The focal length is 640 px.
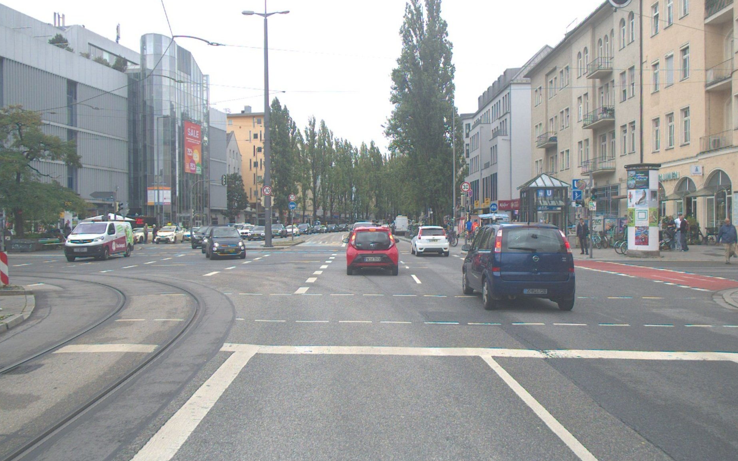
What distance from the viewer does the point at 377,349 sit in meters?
7.99

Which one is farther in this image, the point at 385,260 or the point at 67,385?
the point at 385,260

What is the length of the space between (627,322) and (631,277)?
9329 mm

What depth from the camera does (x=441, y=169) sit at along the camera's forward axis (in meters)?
79.0

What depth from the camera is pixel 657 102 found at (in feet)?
144

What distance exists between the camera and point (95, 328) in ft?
32.1

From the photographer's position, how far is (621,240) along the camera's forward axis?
31741mm

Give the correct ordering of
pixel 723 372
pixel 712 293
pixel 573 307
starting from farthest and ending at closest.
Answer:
pixel 712 293 → pixel 573 307 → pixel 723 372

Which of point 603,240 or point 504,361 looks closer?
point 504,361

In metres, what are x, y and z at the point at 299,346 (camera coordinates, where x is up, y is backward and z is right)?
(-1.41, -8.18, -0.88)

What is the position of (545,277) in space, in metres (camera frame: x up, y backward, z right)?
(-0.79, -11.37, 3.12)

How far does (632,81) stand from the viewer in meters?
48.4

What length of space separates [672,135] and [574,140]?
18.5 m

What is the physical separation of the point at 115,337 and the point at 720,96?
38964 millimetres

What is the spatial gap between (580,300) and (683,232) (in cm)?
2171

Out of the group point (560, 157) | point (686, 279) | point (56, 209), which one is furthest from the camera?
point (560, 157)

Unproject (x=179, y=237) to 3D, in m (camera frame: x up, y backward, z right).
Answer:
(-0.58, -60.72, -17.85)

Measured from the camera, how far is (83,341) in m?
8.44

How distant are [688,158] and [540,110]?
3310cm

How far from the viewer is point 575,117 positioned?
60.4 m

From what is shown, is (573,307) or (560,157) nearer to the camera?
(573,307)

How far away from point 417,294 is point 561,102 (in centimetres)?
5508

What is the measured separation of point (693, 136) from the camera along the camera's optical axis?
129ft
